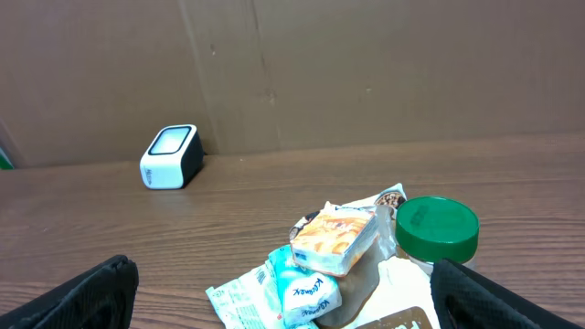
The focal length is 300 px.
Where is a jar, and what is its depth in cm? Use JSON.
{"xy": [437, 222], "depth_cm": 24.7}
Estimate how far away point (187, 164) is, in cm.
56.6
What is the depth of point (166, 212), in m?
0.490
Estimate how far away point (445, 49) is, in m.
0.509
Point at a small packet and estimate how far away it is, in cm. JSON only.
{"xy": [309, 296], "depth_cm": 23.2}
